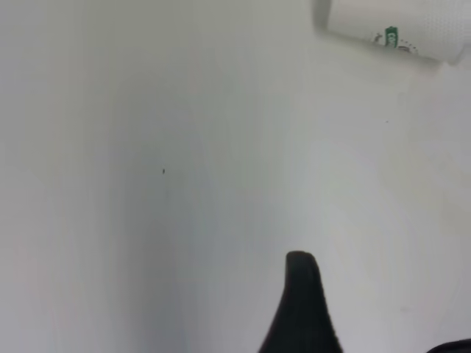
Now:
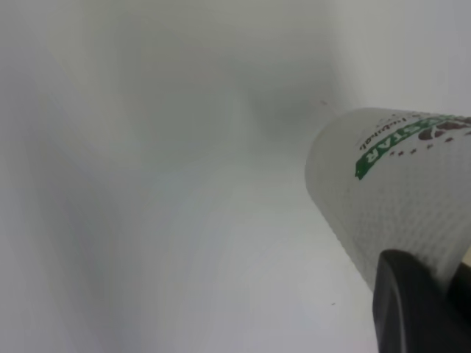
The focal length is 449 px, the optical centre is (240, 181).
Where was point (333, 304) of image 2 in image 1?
[390, 134]
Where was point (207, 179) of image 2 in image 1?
[309, 30]
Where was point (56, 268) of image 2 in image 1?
[202, 75]
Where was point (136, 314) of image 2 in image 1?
[248, 116]
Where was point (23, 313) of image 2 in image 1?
[176, 102]
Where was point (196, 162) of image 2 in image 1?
[303, 18]
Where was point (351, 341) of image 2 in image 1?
[402, 166]
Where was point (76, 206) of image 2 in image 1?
[223, 36]
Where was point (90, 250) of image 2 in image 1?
[226, 66]
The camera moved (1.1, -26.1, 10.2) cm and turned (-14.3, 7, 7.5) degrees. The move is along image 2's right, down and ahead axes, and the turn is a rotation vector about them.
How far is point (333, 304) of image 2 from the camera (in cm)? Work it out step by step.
Same point in image 1: (390, 134)
Lens distortion: small
Corrected for the turn = (390, 134) rotated by (14.3, -7, -7.5) degrees = (324, 2)
Shift in y = 2 - 304 = -302 px
Pixels from centre = 2 - 181 = -179 px
Depth = (focal length * move down - pixels from centre * move ahead) / shift = (449 * (-26.1) - (-179) * 10.2) / (-302) = (-11718.9 - (-1825.8)) / (-302) = -9893.1 / (-302) = 32.8 cm
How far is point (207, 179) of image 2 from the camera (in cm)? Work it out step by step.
Same point in image 1: (309, 30)
Lens distortion: small
Corrected for the turn = (309, 30) rotated by (14.3, -7, -7.5) degrees = (228, -112)
Shift in y = -112 - 179 = -291 px
Pixels from centre = -112 - 181 = -293 px
Depth = (focal length * move down - pixels from centre * move ahead) / shift = (449 * (-26.1) - (-293) * 10.2) / (-291) = (-11718.9 - (-2988.6)) / (-291) = -8730.3 / (-291) = 30.0 cm
